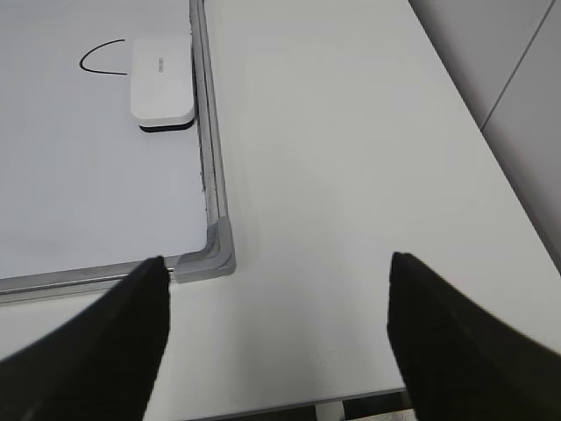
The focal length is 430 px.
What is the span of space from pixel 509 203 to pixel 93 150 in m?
0.397

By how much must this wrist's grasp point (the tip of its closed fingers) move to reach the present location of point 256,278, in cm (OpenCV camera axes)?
(-2.0, 4.3, 23.1)

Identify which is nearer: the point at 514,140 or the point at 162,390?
the point at 162,390

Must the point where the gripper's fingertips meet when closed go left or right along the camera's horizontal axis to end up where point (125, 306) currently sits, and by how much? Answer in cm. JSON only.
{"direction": "left", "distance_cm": 3.2}

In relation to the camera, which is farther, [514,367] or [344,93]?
[344,93]

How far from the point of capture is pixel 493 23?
44.1 centimetres

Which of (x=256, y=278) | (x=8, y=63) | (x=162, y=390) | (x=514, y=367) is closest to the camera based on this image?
(x=514, y=367)

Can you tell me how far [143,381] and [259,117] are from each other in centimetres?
38.0

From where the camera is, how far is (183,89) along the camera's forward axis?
17.93 inches

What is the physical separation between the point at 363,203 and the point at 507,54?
205mm

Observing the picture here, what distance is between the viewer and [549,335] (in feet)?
1.083

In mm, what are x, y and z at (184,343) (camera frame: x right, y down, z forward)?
(-73, 110, 321)

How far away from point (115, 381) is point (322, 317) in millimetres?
265

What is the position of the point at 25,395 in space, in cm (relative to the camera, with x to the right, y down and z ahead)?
(-3.7, 2.9, 6.2)

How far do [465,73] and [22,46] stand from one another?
52.1cm

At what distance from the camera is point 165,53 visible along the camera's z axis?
50.3cm

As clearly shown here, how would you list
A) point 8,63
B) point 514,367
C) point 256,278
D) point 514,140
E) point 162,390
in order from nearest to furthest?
point 514,367 < point 162,390 < point 256,278 < point 514,140 < point 8,63

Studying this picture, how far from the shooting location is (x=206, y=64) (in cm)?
50.5

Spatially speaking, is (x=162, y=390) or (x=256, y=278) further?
(x=256, y=278)

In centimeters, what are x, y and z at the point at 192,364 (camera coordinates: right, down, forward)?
(-6.5, 12.3, 31.2)

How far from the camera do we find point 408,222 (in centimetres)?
38.7

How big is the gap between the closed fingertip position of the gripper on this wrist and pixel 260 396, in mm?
214

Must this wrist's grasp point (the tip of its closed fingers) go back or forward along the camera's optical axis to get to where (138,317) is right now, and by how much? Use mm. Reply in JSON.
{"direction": "back", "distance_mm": 26}

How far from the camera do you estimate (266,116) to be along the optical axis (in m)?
0.461

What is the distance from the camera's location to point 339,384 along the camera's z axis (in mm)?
307

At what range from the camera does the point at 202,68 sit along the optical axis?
0.495m

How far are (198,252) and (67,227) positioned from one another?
4.63 inches
